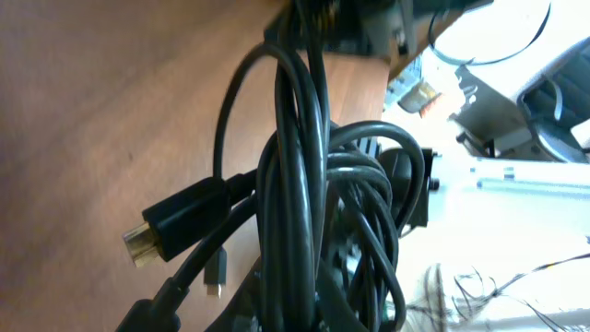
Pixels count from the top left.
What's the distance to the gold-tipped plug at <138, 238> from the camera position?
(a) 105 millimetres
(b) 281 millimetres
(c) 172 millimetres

(a)

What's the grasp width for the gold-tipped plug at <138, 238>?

10 millimetres

